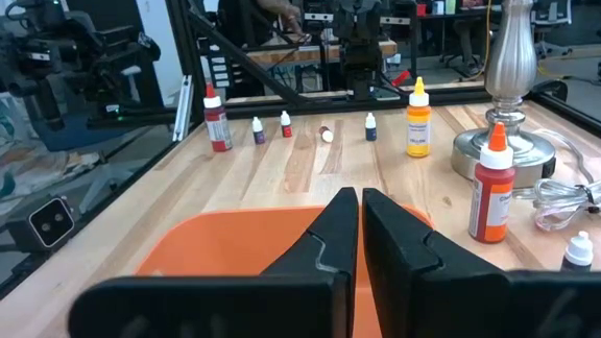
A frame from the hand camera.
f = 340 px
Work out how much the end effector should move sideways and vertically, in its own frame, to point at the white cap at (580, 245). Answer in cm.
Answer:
18.6 cm to the right, then 11.0 cm down
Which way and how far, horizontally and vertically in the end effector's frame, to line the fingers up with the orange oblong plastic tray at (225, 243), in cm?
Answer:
9.9 cm to the left, then 11.7 cm down
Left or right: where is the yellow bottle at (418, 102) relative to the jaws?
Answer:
Right
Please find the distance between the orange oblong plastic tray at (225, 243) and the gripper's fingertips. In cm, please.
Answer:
Approx. 20.8 cm
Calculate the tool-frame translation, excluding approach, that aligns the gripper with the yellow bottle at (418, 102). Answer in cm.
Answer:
11.3 cm to the right, then 5.4 cm down
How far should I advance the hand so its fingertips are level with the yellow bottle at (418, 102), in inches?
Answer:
Approx. 15.2 in
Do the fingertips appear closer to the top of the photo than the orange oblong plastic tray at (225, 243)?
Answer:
Yes
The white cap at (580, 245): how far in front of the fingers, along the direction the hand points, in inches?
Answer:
Approx. 5.0 in
